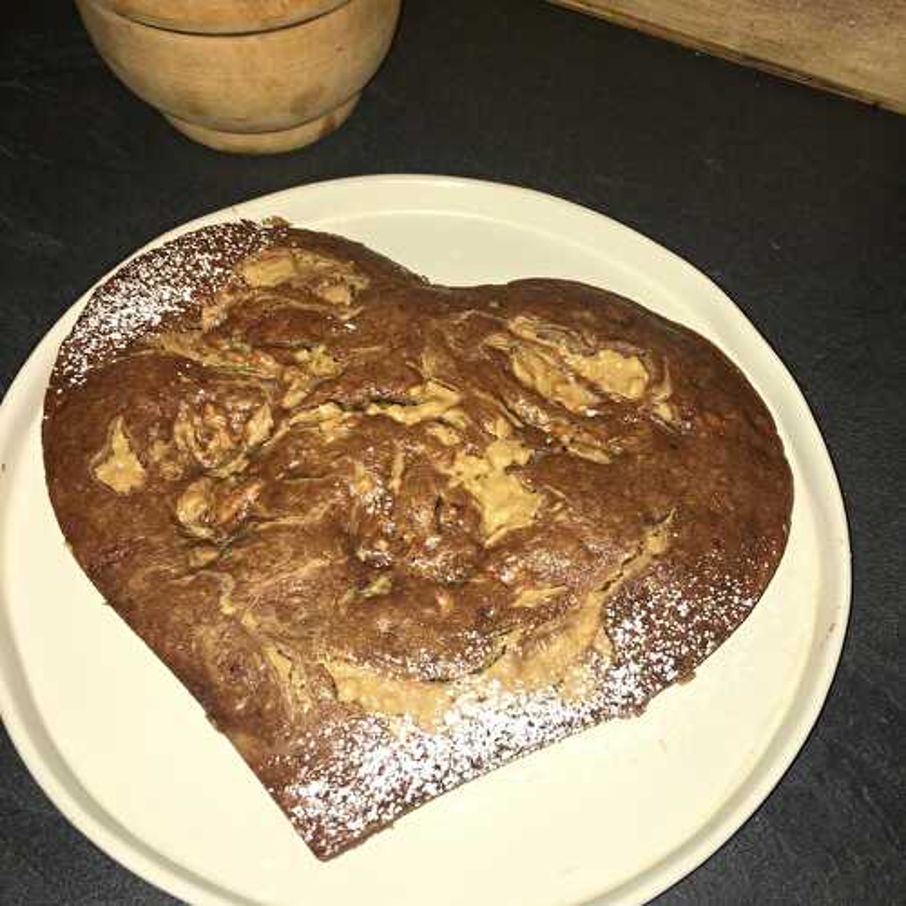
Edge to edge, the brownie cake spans 9.4 in.
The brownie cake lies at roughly 17.6 in from the camera.
